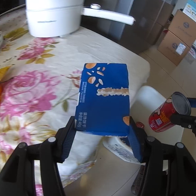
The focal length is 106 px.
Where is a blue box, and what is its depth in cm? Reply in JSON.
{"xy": [105, 97], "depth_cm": 11.3}
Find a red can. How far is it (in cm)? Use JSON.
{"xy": [166, 116], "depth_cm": 15.1}
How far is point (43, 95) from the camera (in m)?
0.195
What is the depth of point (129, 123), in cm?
10.1
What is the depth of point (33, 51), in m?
0.264
